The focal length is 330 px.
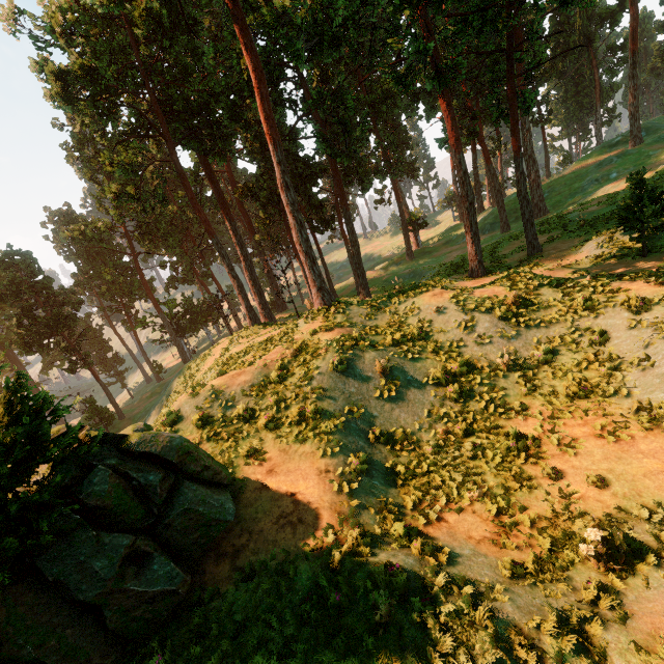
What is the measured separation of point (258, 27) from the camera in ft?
62.2

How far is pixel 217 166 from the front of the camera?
60.6 m

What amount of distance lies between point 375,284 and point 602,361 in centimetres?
3188

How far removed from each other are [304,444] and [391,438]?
2.75 m

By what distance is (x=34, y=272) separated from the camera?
3919cm

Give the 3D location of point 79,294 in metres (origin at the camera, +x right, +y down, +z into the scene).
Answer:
(-47.04, -7.05, 61.81)

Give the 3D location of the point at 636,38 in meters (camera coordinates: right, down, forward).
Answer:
(31.64, -30.46, 34.50)

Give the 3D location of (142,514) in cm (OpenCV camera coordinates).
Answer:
(-367, 353, 643)

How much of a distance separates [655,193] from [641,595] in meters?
14.9

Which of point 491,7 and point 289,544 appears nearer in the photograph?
point 289,544

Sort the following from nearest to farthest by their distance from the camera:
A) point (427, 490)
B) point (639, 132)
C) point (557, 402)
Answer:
point (427, 490), point (557, 402), point (639, 132)

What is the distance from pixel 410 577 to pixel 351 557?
123 cm

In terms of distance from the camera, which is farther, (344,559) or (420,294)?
(420,294)

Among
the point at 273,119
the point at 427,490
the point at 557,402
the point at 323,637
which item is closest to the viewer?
the point at 323,637

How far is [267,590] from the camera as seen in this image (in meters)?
6.50

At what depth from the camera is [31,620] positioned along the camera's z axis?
5156 millimetres

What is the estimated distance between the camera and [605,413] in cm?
882

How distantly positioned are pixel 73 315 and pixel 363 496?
1736 inches

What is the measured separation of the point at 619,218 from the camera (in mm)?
14383

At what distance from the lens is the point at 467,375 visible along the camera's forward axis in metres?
11.5

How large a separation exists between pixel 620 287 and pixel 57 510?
16.2 metres

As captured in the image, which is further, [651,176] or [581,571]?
[651,176]

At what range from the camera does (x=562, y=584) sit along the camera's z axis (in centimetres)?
545
